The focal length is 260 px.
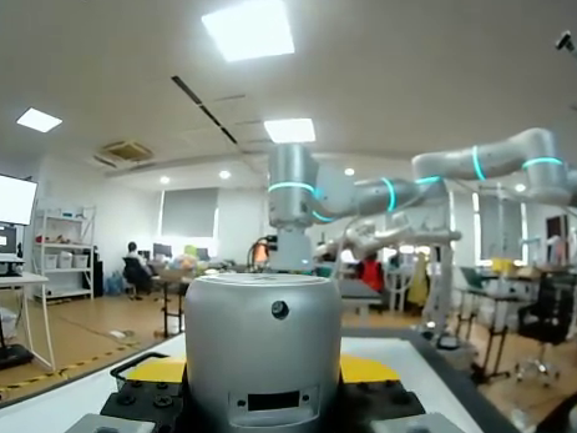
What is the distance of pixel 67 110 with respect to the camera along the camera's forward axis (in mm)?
2189

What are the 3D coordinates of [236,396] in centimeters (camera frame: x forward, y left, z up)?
(6.0, 1.4, -5.0)

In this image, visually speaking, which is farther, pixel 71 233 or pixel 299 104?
pixel 71 233

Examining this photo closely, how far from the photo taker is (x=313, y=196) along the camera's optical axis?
564 mm

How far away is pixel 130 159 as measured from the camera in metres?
4.047

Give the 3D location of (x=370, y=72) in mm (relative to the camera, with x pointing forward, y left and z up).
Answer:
(2163, -794, 1371)

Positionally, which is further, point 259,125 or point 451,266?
point 259,125

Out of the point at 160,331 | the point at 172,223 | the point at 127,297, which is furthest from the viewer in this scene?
the point at 172,223

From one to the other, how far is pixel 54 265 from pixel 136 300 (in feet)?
5.552

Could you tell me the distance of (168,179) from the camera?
490.5cm

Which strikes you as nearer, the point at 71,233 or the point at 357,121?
the point at 357,121

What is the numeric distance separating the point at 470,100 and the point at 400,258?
3.157m

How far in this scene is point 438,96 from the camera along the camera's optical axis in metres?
2.303

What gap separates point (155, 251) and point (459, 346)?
543.1cm

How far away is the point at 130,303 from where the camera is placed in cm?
374.3

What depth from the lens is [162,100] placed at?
98.98 inches

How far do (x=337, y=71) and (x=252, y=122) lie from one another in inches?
55.08

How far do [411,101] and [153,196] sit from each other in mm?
5579

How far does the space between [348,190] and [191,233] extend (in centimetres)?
489.5

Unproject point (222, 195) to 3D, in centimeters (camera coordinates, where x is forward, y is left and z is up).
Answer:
(512.2, 130.0, 43.3)

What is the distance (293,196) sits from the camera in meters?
0.532

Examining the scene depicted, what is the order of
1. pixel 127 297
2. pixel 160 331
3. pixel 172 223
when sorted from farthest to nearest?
pixel 172 223 > pixel 127 297 > pixel 160 331

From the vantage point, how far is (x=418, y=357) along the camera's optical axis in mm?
490
